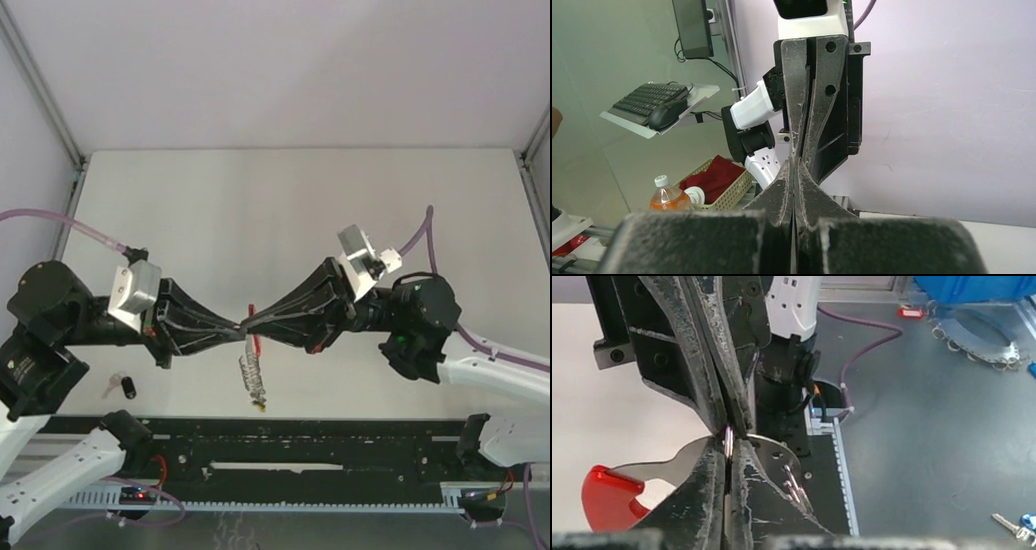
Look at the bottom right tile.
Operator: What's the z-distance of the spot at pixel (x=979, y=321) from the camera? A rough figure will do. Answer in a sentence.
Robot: The spot at pixel (x=979, y=321) sits about 34 inches away.
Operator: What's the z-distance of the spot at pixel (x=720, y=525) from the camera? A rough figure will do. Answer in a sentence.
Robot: The spot at pixel (x=720, y=525) sits about 3 inches away.
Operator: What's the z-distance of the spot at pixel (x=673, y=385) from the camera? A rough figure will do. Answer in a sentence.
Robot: The spot at pixel (x=673, y=385) sits about 7 inches away.
